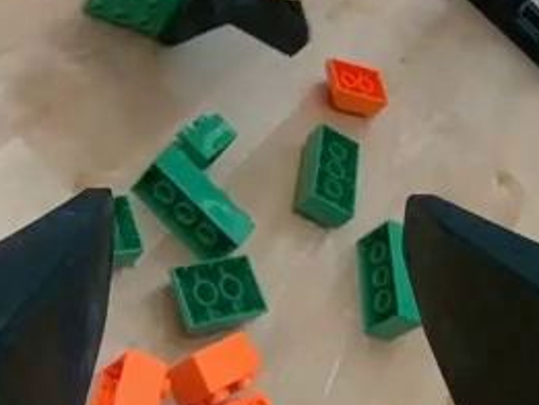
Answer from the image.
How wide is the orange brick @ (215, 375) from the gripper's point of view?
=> Probably around 2.6 centimeters.
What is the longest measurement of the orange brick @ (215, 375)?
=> Estimated 4.4 centimeters.
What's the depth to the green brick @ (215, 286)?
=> It's roughly 34.8 centimeters from the lens.
